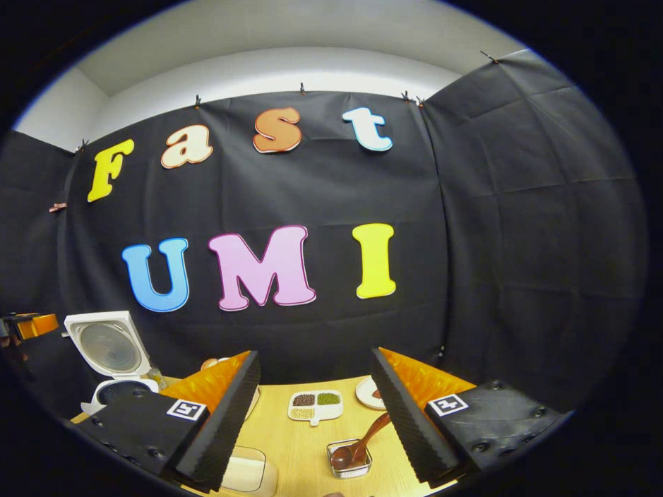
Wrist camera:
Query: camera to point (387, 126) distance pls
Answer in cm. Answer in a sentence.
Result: From the lens, point (387, 126) is about 91.8 cm away.
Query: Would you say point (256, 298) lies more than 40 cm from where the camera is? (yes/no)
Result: yes
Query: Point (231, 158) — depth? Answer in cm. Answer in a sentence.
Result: From the lens, point (231, 158) is about 73.7 cm away.
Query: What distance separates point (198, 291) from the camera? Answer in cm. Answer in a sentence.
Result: From the lens, point (198, 291) is about 69.6 cm away.
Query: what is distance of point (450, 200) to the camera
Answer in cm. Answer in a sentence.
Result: Relative to the camera, point (450, 200) sits at a depth of 89.5 cm.
